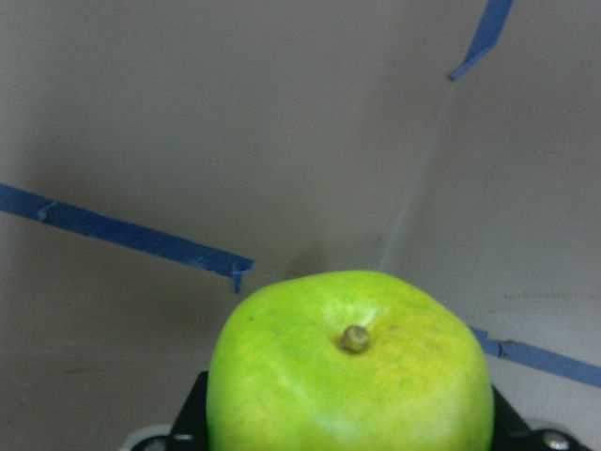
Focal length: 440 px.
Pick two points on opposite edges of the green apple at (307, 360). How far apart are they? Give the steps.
Real size ≈ 9.6 cm
Edge pixels: (211, 360), (485, 360)
Size in pixels = 485 - 211 = 274 px
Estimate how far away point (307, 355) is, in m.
0.139
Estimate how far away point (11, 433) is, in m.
0.183
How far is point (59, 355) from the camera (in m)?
0.178
